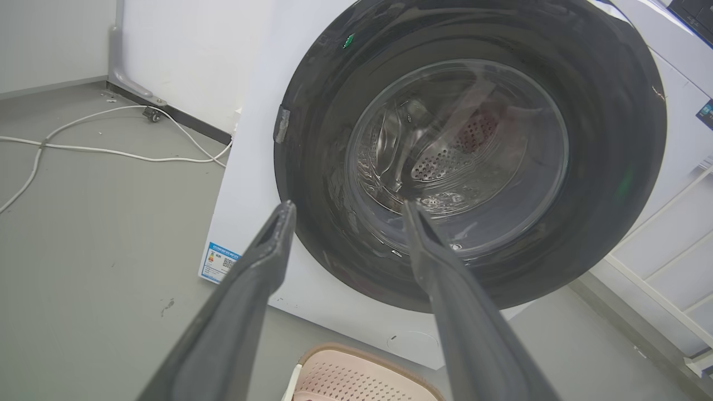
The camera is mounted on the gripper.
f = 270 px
Question: Of the spot at pixel [200, 79] and the spot at pixel [372, 43], which is a longer way from the camera?
Answer: the spot at pixel [200, 79]

Question: Is the separation between the spot at pixel [382, 325] and the camera under 100 centimetres? (yes/no)
Answer: yes

Question: At what distance from the camera does the spot at pixel [183, 64] appear?
Answer: approx. 96.7 centimetres

Question: i need the depth for the spot at pixel [601, 35]
Answer: approx. 27.3 centimetres

Question: How far away from the viewer does the spot at pixel [296, 152] sit?
Answer: approx. 38.8 centimetres

Question: Depth estimate for the spot at pixel [352, 17], please.
Answer: approx. 30.1 centimetres

